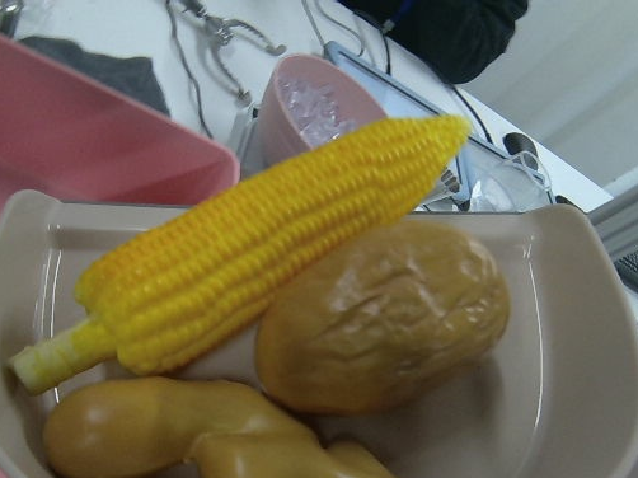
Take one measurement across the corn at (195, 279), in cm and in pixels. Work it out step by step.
Real size ~ 17.2 cm
Edge pixels: (21, 381), (467, 123)
Size in pixels = sqrt((467 - 21)**2 + (381 - 123)**2) = 515 px
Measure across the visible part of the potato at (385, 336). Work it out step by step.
Real size ~ 5.2 cm
Edge pixels: (335, 251), (420, 394)
Size in pixels = sqrt((420 - 335)**2 + (394 - 251)**2) = 166 px
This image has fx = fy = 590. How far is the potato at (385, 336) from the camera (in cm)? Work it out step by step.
Distance = focal length * real size / size in pixels = 590 * 5.2 / 166 = 18.5 cm
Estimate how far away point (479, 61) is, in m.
1.151
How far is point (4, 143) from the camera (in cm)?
40.4
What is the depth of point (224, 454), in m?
0.157
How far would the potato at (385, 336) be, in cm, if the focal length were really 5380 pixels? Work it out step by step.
Distance = focal length * real size / size in pixels = 5380 * 5.2 / 166 = 168.5 cm
